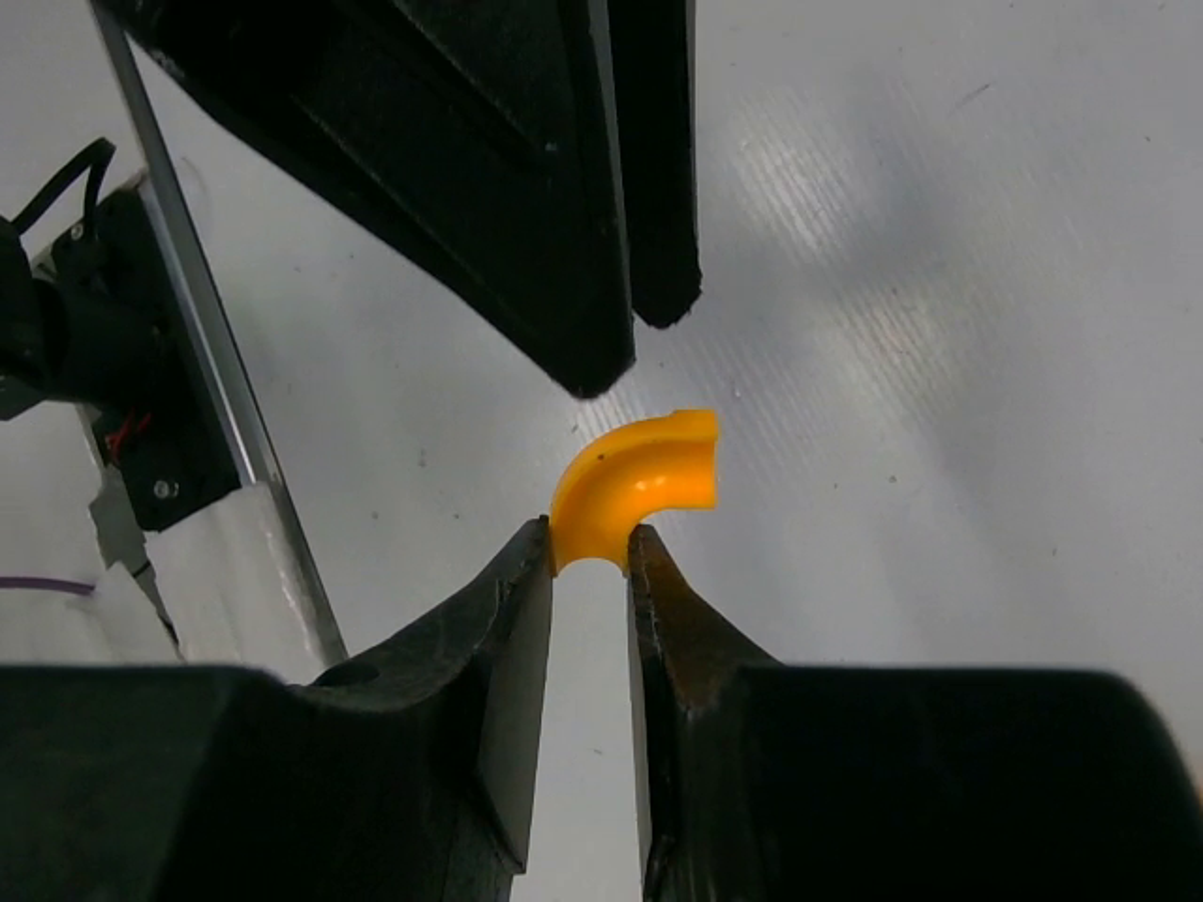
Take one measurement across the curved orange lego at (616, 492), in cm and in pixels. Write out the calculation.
Physical size ≈ 2.9 cm
Edge pixels: (556, 494), (715, 489)
Size in the image = √((715 − 556)² + (494 − 489)²) = 159 px
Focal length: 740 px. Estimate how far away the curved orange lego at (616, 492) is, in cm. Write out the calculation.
Depth = focal length × physical size ÷ size in the image = 740 × 2.9 ÷ 159 = 13.5 cm
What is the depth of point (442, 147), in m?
0.109
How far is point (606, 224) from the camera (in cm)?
10.9
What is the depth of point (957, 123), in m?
0.301
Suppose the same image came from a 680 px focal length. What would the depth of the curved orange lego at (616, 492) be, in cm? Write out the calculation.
Depth = focal length × physical size ÷ size in the image = 680 × 2.9 ÷ 159 = 12.4 cm
